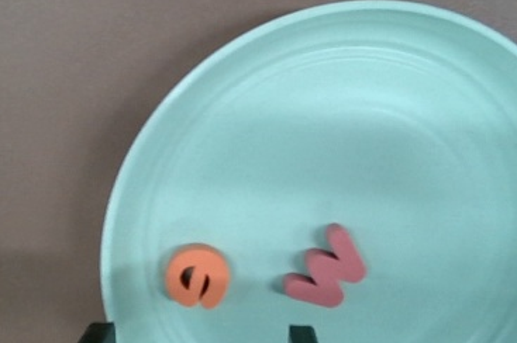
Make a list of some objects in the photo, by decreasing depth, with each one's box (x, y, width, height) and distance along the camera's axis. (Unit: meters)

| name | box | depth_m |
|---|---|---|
| red foam letter | [283, 224, 83, 84] | 0.229 |
| orange foam letter | [165, 243, 65, 66] | 0.220 |

